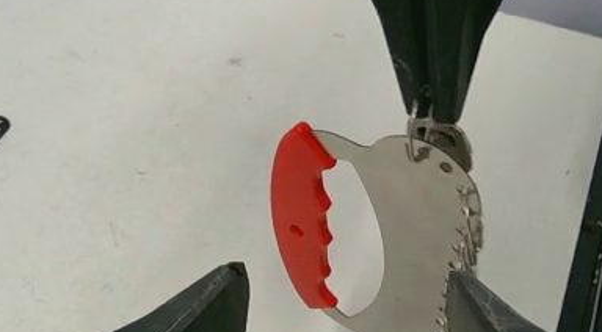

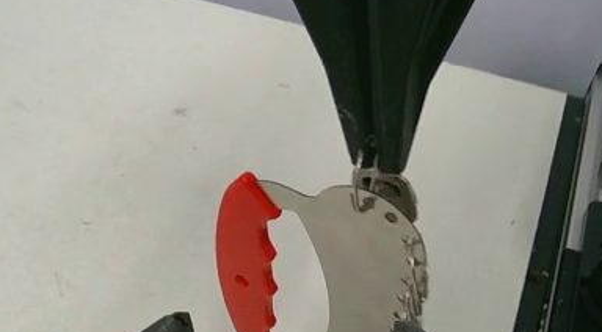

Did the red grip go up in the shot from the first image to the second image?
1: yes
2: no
2
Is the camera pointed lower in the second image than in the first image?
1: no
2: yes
1
